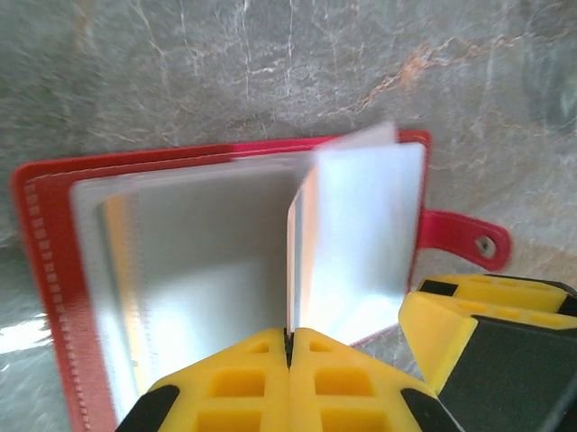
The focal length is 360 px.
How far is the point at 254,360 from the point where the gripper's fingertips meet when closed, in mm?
22

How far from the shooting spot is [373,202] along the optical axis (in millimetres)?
152

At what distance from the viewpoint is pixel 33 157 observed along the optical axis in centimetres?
8.8

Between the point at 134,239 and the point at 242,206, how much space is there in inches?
1.38

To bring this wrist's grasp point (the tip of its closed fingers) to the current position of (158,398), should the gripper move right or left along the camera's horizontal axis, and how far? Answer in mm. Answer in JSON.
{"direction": "left", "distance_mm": 23}

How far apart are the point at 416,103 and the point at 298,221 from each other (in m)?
0.08

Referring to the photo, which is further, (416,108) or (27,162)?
(416,108)

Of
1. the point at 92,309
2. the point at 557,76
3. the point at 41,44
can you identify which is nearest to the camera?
the point at 41,44

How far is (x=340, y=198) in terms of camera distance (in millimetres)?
141

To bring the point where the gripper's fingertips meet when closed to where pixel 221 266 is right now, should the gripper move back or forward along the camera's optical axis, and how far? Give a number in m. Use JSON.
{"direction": "forward", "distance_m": 0.026}

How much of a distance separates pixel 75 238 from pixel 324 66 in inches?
3.87

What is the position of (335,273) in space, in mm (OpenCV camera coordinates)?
(22, 24, 150)

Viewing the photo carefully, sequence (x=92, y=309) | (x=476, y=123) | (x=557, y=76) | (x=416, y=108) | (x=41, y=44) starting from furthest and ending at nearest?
1. (x=557, y=76)
2. (x=476, y=123)
3. (x=416, y=108)
4. (x=92, y=309)
5. (x=41, y=44)

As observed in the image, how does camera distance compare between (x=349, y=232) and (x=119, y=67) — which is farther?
(x=349, y=232)

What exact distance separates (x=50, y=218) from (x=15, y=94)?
31mm

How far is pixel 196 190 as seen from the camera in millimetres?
109

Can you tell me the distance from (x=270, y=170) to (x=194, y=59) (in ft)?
0.14

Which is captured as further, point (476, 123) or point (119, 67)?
point (476, 123)

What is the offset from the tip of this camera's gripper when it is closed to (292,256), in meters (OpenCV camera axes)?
(0.002, -0.020, 0.039)

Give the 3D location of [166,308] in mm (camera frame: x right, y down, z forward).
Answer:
(-38, 29, 114)

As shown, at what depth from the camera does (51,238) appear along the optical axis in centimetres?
9.3

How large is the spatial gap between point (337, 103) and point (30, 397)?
5.46 inches

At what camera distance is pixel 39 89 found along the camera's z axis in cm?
8.4

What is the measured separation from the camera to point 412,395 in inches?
2.37

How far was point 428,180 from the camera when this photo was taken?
18.0 centimetres

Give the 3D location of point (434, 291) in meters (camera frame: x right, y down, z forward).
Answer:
(0.076, 0.038, 0.180)

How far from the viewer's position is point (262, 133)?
0.12m
